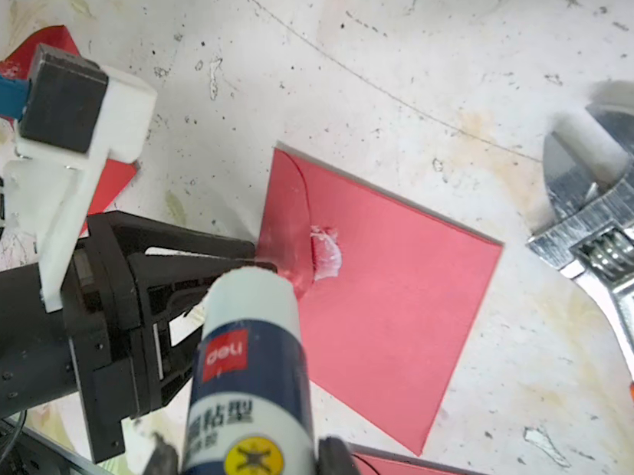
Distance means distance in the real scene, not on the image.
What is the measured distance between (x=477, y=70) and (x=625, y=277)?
0.084 metres

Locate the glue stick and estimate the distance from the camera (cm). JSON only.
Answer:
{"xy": [248, 357], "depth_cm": 10.0}

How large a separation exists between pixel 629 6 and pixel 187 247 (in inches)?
7.98

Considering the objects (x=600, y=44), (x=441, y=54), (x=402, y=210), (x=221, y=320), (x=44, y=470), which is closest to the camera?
(x=221, y=320)

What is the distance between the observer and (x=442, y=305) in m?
0.239

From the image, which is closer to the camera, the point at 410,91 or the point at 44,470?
the point at 410,91

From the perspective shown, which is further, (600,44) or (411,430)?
(411,430)

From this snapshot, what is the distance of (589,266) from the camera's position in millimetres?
197

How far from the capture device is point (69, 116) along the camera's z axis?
174 mm

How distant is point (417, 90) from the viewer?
217 mm

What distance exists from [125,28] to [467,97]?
202 mm

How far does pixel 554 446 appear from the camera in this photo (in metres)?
0.235

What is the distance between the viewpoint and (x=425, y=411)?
10.19 inches

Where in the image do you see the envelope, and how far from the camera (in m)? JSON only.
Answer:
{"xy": [387, 301], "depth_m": 0.252}

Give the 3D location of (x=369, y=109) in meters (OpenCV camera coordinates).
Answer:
(0.022, -0.054, 0.230)

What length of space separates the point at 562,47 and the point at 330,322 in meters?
0.154

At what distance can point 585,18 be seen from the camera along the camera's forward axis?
0.183 meters

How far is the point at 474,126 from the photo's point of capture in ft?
0.692

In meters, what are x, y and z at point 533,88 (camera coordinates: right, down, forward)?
(0.077, -0.052, 0.197)
